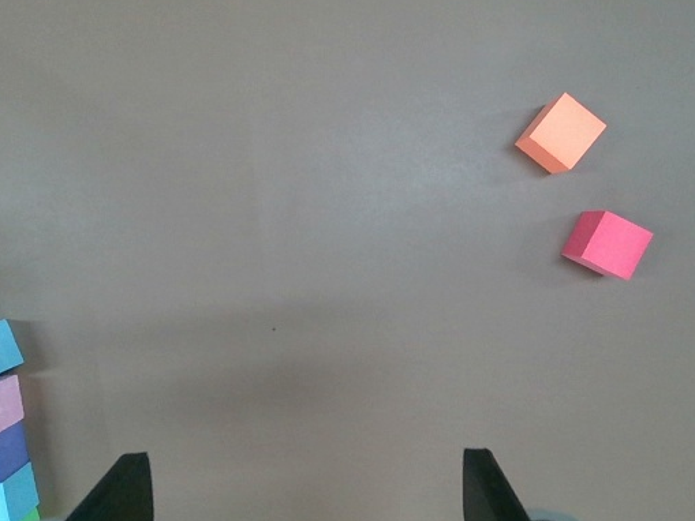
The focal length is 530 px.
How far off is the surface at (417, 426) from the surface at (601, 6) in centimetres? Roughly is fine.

56

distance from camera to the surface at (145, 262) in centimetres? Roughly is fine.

67

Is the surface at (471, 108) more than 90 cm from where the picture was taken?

no

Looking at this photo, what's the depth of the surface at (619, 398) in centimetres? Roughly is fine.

67

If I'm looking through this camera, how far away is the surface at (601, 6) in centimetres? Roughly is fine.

63

